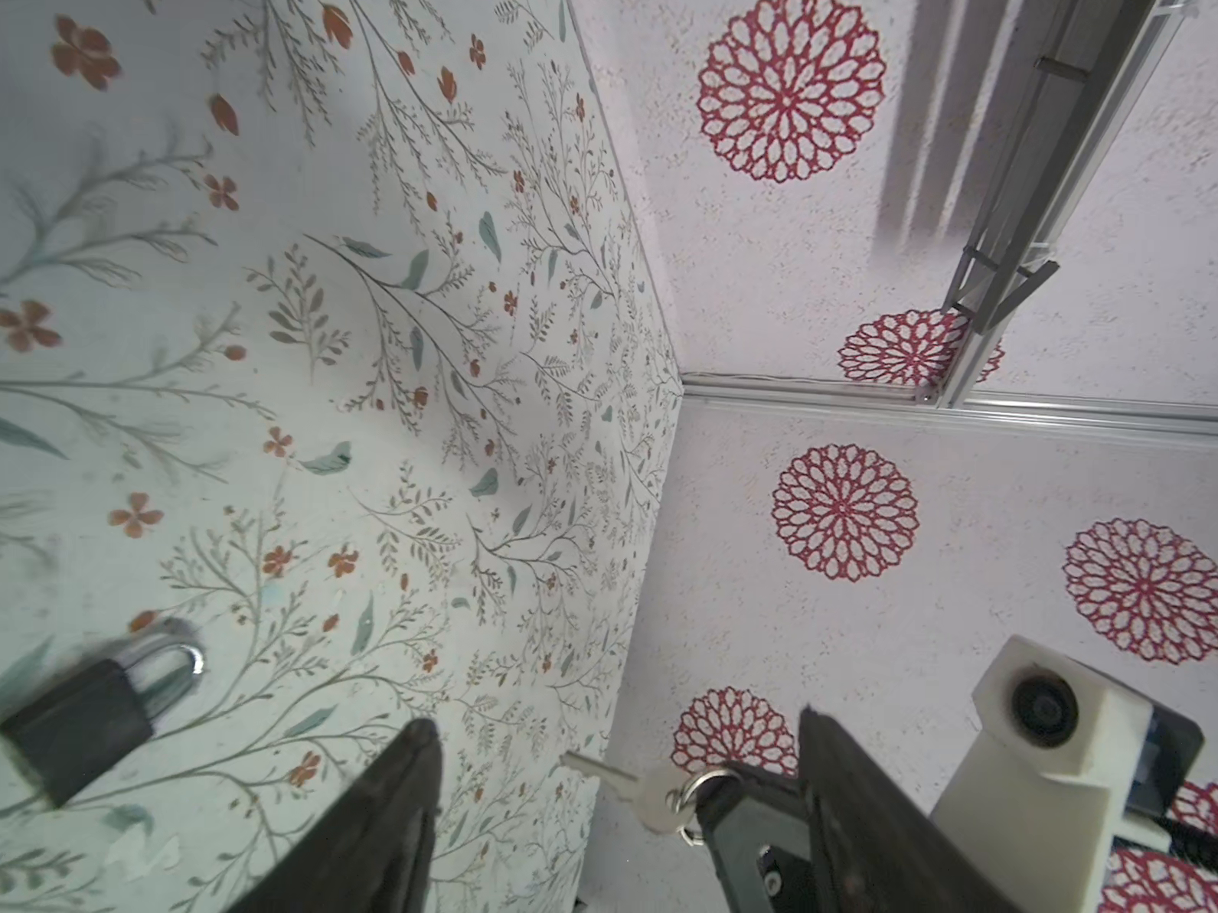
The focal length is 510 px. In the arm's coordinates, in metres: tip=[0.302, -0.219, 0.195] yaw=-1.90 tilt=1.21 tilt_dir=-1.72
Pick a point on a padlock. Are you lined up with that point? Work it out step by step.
Padlock: at (90, 719)
Spot straight below the gripper: (41, 556)
Gap right in the image ≈ -0.006 m (as if seen from straight overhead; perspective puts the point's pixel right of the landing spot)
Gap up in the image ≈ -0.051 m
Image right, in the arm's axes = (cos(yaw), sin(yaw)) = (cos(-1.90), sin(-1.90)) = (-0.323, -0.946)
Image up, in the arm's axes = (-sin(yaw), cos(yaw)) = (0.946, -0.323)
Move = gap right × image right + gap up × image up = -0.006 × (-0.323, -0.946) + (-0.051) × (0.946, -0.323) = (-0.046, 0.022) m
Target = tip + move = (0.302, -0.219) + (-0.046, 0.022) = (0.256, -0.197) m
Length of the move = √((-0.046)² + 0.022²) = 0.051 m
Lined up (within 0.02 m)? 0.051 ≥ 0.02, so no
